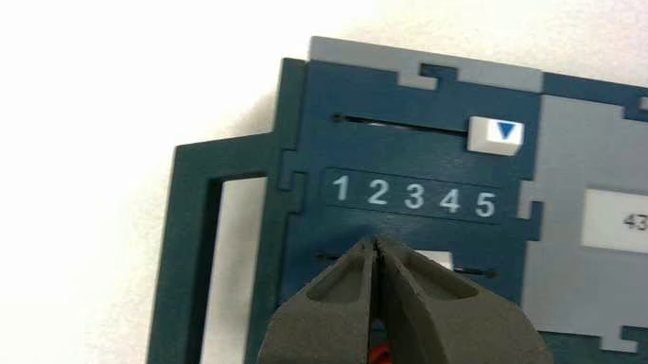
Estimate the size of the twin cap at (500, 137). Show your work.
True size ~ 2.0 cm
Opposite edges: (468, 133), (522, 140)
Size in the image = sqrt((522 - 468)**2 + (140 - 133)**2) = 54 px
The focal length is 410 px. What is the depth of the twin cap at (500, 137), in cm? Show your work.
Distance from the camera = focal length * true size / size in the image = 410 * 2.0 / 54 = 15.2 cm
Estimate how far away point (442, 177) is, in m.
0.167
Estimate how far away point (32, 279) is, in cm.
23.5
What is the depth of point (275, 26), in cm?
25.0
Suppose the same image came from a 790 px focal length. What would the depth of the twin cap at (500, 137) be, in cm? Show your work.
Distance from the camera = focal length * true size / size in the image = 790 * 2.0 / 54 = 29.3 cm
